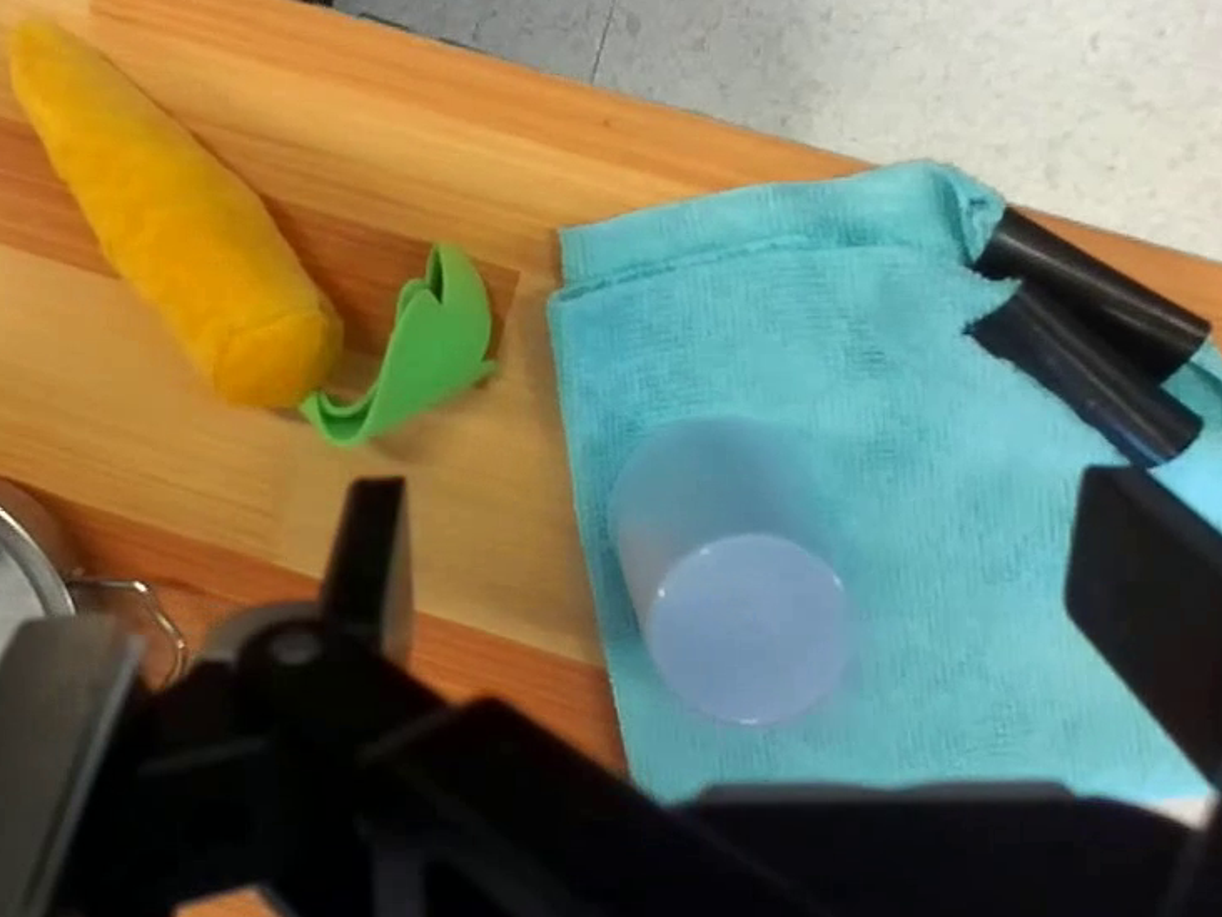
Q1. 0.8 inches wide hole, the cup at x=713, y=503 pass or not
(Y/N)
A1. N

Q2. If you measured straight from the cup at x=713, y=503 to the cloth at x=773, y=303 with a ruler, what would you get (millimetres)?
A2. 61

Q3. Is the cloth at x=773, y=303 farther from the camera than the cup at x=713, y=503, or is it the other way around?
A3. cloth

